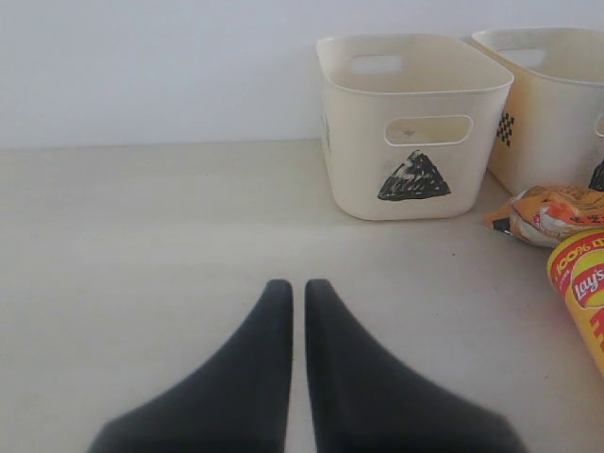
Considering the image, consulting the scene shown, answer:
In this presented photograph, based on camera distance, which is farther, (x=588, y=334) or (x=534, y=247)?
(x=534, y=247)

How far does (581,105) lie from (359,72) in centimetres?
29.2

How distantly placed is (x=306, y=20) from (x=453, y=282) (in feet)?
1.253

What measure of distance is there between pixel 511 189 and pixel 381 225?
0.503 ft

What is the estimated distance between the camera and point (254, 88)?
64.9 cm

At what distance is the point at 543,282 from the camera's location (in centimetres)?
41.2

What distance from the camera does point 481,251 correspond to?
45.2 centimetres

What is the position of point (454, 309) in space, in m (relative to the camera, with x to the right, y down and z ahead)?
(0.128, 0.086, 0.387)

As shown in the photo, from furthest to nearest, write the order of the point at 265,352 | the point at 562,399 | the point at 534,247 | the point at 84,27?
the point at 84,27, the point at 534,247, the point at 562,399, the point at 265,352

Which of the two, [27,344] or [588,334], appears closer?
[588,334]

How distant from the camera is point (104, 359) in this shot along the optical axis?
0.351 meters

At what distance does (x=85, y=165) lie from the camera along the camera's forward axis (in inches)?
24.91

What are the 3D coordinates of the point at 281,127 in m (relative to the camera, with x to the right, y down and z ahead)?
(-0.027, -0.115, 0.685)

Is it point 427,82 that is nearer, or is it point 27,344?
point 27,344

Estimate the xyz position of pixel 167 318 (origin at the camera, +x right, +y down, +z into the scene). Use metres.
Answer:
(-0.110, 0.093, 0.386)

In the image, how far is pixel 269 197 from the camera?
1.806ft

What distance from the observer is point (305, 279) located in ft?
1.386

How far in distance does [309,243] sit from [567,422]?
25.6 cm

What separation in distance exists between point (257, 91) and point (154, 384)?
17.02 inches

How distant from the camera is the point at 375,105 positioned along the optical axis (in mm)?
407

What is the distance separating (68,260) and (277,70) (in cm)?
35.7

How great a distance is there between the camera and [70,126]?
0.670 m

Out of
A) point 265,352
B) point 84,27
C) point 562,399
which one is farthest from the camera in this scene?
point 84,27
